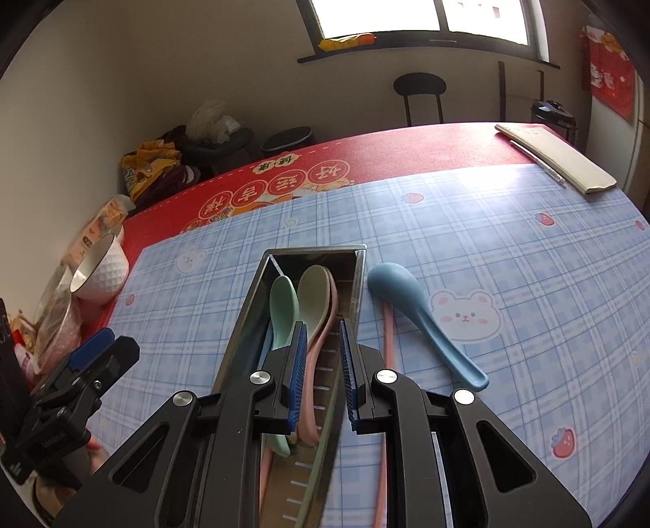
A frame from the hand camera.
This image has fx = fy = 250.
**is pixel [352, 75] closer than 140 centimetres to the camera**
Yes.

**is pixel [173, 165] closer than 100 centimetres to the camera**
Yes.

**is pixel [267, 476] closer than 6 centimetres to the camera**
No.

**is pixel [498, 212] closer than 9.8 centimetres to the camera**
No.

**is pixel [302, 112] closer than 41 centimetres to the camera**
No.

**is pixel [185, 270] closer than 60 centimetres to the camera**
Yes.

